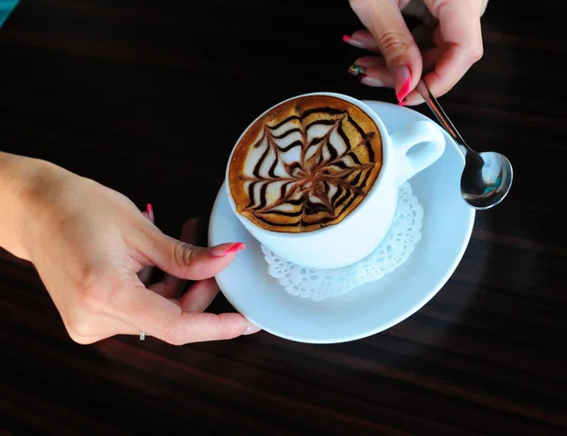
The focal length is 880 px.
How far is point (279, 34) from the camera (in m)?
0.608
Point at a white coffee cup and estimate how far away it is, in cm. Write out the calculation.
Location: (369, 210)
Edge pixels: (285, 259), (438, 127)
Span in pixels = √((438 - 285)² + (259 - 127)²) = 202 px
Real span ≈ 10.9 cm
Depth = focal length · real span / span in pixels = 880 · 10.9 / 202 = 47.5 cm
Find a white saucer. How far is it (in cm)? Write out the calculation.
Location: (368, 296)
Edge pixels: (239, 311), (472, 209)
Span in pixels = √((472 - 239)² + (311 - 209)²) = 254 px
Real span ≈ 14.2 cm
Depth = focal length · real span / span in pixels = 880 · 14.2 / 254 = 49.2 cm
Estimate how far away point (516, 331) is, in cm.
46.9
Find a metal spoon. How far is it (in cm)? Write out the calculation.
Location: (477, 165)
Edge pixels: (420, 80), (500, 200)
Span in pixels = √((500 - 420)² + (200 - 80)²) = 144 px
Real span ≈ 8.3 cm
Depth = focal length · real span / span in pixels = 880 · 8.3 / 144 = 50.7 cm
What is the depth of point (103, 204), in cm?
51.6
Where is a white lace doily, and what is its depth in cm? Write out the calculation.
Location: (360, 270)
Edge pixels: (286, 290), (420, 224)
Span in pixels = √((420 - 286)² + (290 - 224)²) = 149 px
Real span ≈ 8.6 cm
Depth = focal length · real span / span in pixels = 880 · 8.6 / 149 = 50.8 cm
